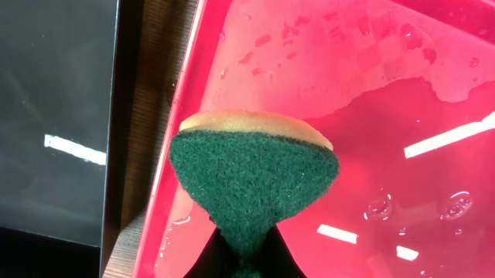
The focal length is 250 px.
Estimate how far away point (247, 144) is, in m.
0.07
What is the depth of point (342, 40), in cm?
14.0
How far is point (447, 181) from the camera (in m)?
0.17
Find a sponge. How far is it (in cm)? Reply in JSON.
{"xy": [255, 173], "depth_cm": 7.1}
